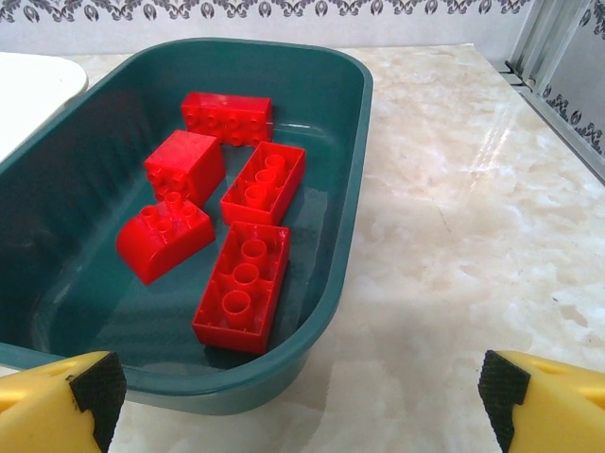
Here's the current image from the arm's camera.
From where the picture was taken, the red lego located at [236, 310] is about 17.6 cm away.
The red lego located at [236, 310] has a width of 3.4 cm.
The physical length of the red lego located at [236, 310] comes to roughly 6.5 cm.
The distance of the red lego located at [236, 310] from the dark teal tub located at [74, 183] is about 12.1 cm.
